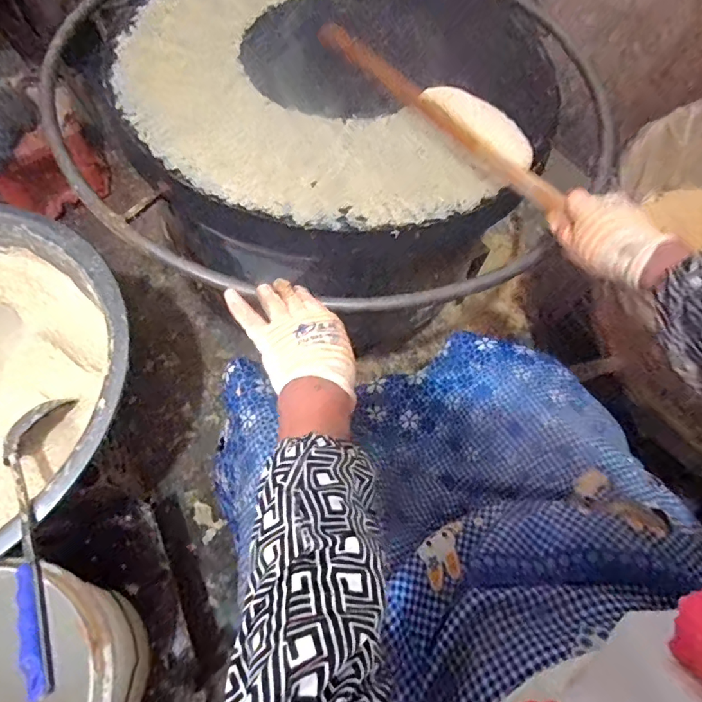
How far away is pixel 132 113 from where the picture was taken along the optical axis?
57.6cm

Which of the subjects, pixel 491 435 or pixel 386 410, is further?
pixel 386 410

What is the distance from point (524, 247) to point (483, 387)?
0.792m

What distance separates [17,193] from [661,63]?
1492 mm

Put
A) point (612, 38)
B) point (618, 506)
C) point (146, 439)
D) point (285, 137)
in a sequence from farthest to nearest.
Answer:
point (612, 38), point (146, 439), point (285, 137), point (618, 506)

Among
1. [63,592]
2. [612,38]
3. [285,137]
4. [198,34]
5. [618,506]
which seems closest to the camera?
[618,506]

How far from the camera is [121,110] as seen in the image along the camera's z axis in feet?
1.898

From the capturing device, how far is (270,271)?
65.1 centimetres

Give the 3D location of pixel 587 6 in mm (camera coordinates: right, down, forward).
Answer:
(577, -844, 1159)

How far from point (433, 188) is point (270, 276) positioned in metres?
0.246

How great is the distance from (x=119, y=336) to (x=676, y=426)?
756mm

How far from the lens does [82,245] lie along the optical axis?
0.666 m

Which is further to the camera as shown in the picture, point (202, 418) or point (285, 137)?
point (202, 418)

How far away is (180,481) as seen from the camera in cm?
90.5

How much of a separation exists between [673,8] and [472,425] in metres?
1.130

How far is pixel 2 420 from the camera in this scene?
2.013 ft

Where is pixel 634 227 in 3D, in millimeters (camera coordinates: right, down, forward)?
(278, -122, 474)

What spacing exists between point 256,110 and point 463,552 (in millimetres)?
566

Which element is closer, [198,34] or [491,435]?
[491,435]

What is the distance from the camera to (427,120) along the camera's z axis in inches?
23.89

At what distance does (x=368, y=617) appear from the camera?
0.271m

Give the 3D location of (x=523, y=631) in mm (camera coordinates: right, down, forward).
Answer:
(122, 199, 348)

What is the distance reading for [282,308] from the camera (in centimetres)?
47.6
